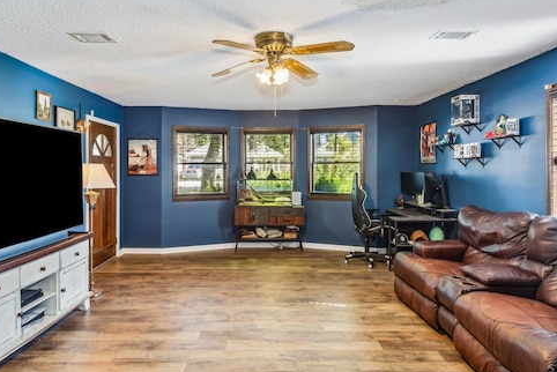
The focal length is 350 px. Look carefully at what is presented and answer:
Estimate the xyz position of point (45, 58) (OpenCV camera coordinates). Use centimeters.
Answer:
(-217, -119, 306)

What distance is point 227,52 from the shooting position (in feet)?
9.75

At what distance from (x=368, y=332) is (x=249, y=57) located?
2652 millimetres

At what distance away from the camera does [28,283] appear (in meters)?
2.56

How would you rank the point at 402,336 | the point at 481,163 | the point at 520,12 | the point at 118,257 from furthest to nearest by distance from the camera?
the point at 118,257
the point at 481,163
the point at 402,336
the point at 520,12

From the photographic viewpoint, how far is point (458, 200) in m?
4.62

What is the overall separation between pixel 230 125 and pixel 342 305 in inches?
141

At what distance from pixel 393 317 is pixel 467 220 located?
1276 mm

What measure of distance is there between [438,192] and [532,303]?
102 inches

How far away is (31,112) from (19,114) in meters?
0.19

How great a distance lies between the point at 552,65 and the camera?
3040 mm

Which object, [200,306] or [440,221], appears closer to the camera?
[200,306]

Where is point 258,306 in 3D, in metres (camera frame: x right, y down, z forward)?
(-0.21, 1.20, 3.52)

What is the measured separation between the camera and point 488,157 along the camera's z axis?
155 inches

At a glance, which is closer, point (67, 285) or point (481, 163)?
point (67, 285)

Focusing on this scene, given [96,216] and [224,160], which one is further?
[224,160]

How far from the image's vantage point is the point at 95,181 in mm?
3568

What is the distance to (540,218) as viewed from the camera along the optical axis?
115 inches

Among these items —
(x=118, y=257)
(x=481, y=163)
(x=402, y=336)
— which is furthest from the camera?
(x=118, y=257)

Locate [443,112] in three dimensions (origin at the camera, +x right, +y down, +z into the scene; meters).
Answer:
(2.30, -1.04, 4.92)

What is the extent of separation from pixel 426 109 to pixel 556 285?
3.40 meters

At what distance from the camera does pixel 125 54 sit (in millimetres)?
3006

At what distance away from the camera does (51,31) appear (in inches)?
97.6
